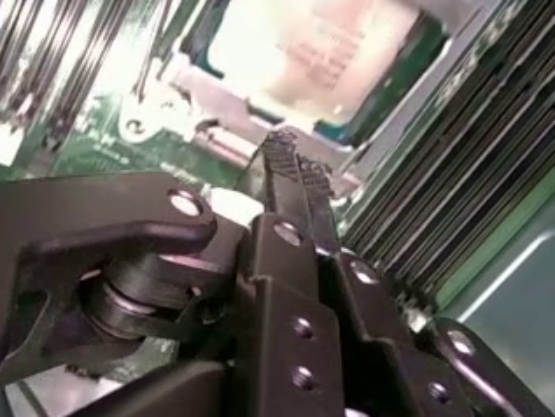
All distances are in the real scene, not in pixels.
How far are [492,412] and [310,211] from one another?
2.01 inches

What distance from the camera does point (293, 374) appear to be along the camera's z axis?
8.2 cm

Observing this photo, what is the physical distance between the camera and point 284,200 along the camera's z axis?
0.14 metres

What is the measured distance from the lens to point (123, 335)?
0.11 metres

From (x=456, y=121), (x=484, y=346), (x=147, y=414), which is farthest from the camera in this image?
(x=456, y=121)

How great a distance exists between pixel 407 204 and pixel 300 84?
5.3 cm

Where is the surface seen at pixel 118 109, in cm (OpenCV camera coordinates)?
(-4.5, -2.8, 19.3)

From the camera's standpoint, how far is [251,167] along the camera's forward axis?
0.511 feet

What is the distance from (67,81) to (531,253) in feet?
0.47

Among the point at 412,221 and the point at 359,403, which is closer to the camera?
the point at 359,403

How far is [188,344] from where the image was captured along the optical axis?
113 millimetres

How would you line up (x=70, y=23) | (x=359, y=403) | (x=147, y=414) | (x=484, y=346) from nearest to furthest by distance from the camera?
(x=147, y=414) < (x=359, y=403) < (x=484, y=346) < (x=70, y=23)

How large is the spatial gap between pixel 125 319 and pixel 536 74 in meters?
0.14

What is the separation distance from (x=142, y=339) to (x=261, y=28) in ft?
0.31

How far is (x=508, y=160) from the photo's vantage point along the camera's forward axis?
0.21 metres

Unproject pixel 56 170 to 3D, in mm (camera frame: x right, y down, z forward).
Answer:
(-65, -11, 203)

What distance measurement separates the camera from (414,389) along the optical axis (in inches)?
3.60

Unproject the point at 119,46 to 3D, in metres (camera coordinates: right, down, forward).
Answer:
(-0.042, -0.043, 0.182)

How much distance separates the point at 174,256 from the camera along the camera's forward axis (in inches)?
4.24

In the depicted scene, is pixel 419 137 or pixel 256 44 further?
pixel 419 137

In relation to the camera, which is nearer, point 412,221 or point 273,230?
point 273,230

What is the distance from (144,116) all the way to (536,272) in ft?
0.41

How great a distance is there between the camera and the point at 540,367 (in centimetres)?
19.2
